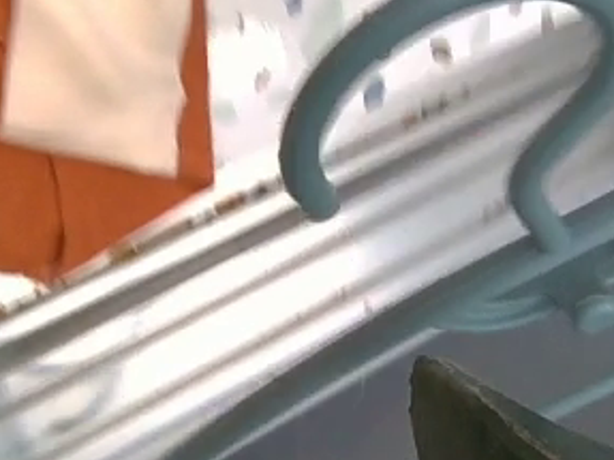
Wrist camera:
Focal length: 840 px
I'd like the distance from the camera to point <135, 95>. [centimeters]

Approximately 32.5 centimeters.

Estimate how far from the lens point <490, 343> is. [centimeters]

Approximately 47.4 centimeters.

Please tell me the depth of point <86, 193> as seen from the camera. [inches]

Approximately 12.9 inches.

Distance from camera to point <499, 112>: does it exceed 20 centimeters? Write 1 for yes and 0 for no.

1

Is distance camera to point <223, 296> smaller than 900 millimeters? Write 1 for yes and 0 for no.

1

